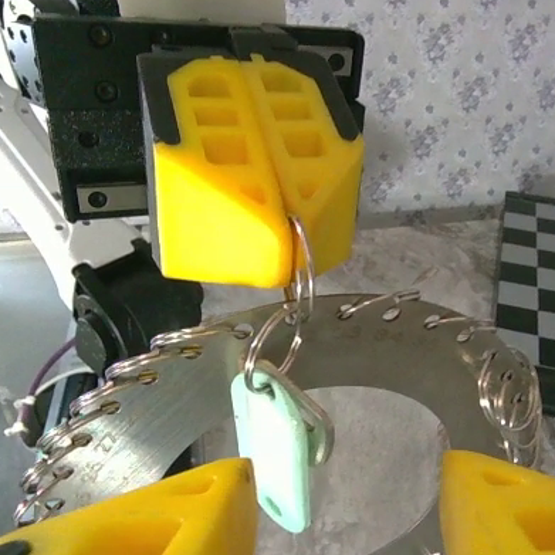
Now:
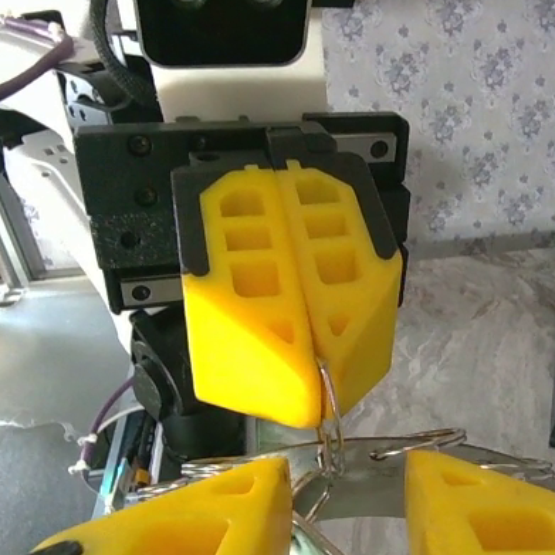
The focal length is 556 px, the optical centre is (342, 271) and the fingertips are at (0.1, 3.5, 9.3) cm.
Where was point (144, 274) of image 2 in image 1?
[100, 180]
